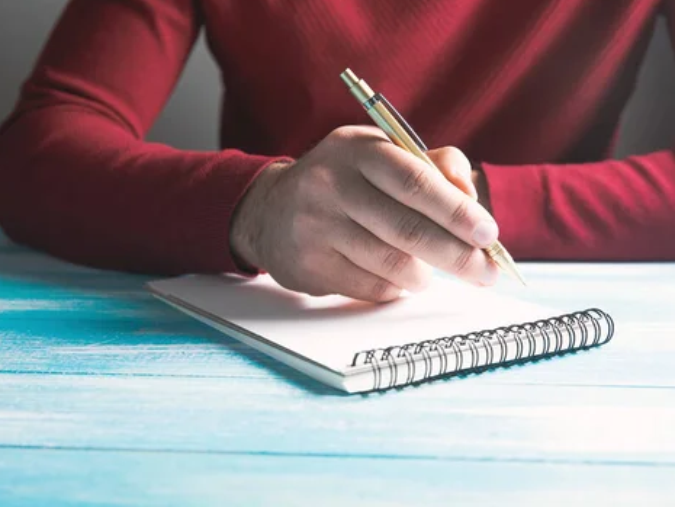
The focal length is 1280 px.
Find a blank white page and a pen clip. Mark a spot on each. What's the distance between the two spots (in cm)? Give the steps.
Blank white page: pixel (347, 315), depth ≈ 62.9 cm
Pen clip: pixel (402, 122), depth ≈ 63.0 cm
Gap in the image plane ≈ 9.9 cm
Depth gap = 63.0 - 62.9 = 0.1 cm
Total distance = √(gap in the image plane² + depth gap²) = √(9.9² + 0.1²) = 9.9 cm
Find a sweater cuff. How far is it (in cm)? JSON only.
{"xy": [222, 211], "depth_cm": 71.1}
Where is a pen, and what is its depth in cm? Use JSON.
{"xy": [414, 148], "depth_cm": 63.1}
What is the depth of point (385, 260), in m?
0.632
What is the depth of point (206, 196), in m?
0.723
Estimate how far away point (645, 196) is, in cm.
77.9
